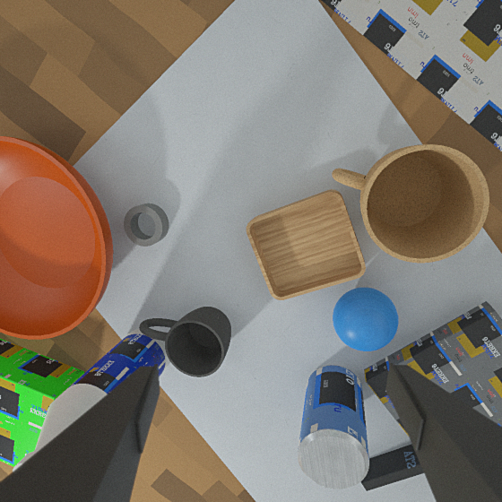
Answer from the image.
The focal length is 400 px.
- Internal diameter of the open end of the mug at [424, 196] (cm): 8.6 cm
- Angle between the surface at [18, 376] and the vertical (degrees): 0°
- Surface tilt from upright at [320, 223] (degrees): 90°
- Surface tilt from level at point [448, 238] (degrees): 89°
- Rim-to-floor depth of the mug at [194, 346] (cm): 5.4 cm
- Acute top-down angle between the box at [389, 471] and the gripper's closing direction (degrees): 33°
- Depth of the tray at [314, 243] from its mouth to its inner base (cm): 2.1 cm
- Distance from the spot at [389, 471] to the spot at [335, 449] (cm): 14.8 cm
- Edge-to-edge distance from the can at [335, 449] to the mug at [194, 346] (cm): 10.1 cm
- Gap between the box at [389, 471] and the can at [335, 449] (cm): 7.1 cm
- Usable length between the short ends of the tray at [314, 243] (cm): 9.9 cm
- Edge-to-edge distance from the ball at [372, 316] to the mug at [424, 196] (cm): 5.6 cm
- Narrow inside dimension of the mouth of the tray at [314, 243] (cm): 8.8 cm
